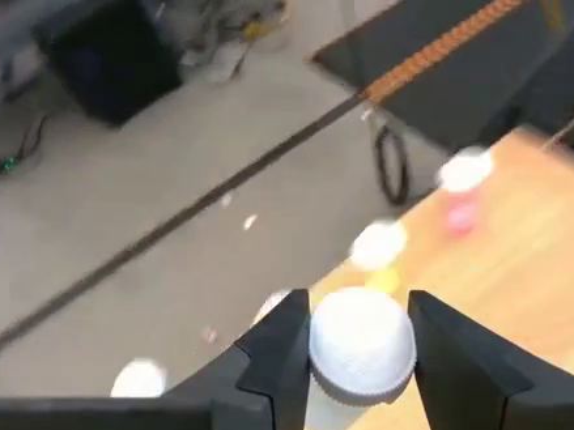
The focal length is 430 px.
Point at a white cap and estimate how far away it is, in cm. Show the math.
Location: (362, 340)
Edge pixels: (362, 288), (362, 405)
Size in the image = 405 − 288 = 117 px
Actual size ≈ 2.6 cm
Distance from the camera = focal length × actual size ÷ size in the image = 430 × 2.6 ÷ 117 = 9.6 cm
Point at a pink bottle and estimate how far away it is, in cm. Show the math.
Location: (467, 170)
Edge pixels: (438, 182), (477, 193)
Size in the image = √((477 − 438)² + (193 − 182)²) = 41 px
Actual size ≈ 2.8 cm
Distance from the camera = focal length × actual size ÷ size in the image = 430 × 2.8 ÷ 41 = 29.4 cm
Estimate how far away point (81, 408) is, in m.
0.035
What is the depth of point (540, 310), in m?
0.277
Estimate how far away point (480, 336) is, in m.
0.077
